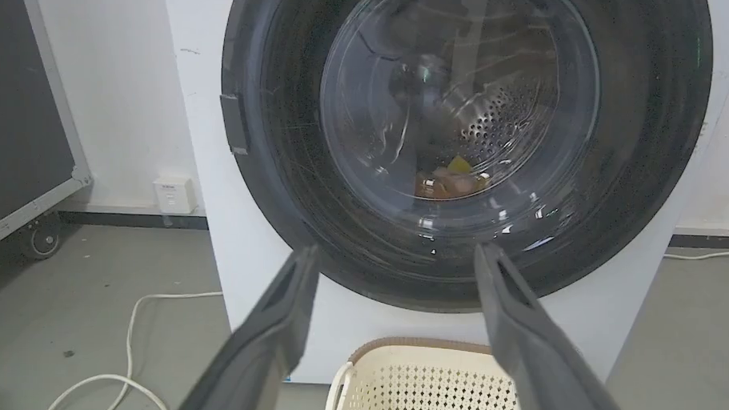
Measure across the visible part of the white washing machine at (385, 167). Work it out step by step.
Physical span ≈ 60.3 cm
Edge pixels: (198, 167), (700, 167)
Span in pixels = 700 − 198 = 502 px
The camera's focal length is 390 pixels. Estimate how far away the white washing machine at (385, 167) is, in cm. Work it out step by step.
Distance from the camera = focal length × physical span / span in pixels = 390 × 60.3 / 502 = 46.8 cm
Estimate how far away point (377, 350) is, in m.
0.57
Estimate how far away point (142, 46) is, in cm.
92.3
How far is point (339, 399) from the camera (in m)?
0.51
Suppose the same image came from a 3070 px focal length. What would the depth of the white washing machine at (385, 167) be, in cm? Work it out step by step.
Distance from the camera = focal length × physical span / span in pixels = 3070 × 60.3 / 502 = 368.8 cm
